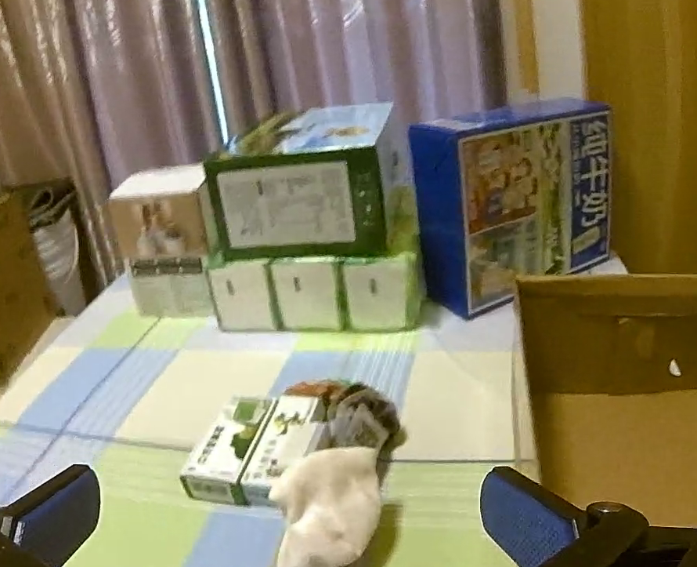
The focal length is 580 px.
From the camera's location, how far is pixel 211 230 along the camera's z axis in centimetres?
73.2

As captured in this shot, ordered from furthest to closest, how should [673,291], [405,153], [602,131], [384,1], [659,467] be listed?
[384,1] → [405,153] → [602,131] → [673,291] → [659,467]

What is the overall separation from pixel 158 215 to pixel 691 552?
28.70 inches

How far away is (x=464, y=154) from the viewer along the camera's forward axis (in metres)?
0.625

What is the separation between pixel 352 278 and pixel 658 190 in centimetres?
50.8

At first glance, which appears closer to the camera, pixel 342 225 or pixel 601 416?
pixel 601 416

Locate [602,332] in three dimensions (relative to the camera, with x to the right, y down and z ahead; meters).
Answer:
(0.240, 0.042, 0.516)

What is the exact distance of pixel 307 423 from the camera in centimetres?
52.7

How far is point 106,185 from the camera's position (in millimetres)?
1762

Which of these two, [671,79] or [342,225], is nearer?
[342,225]

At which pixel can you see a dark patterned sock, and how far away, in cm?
(366, 419), 49.7 cm

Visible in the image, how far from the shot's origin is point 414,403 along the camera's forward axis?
1.894 feet

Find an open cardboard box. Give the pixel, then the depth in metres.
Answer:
(683, 416), 0.497 metres

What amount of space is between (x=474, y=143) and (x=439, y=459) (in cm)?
33.9

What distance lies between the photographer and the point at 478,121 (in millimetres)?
662

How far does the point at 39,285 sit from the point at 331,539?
1452 mm

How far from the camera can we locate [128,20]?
1.554m

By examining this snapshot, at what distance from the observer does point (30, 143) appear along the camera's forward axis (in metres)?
1.788

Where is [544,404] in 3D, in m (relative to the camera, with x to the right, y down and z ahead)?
(0.193, 0.114, 0.542)

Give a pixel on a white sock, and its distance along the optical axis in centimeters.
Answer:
(329,525), 37.8 centimeters
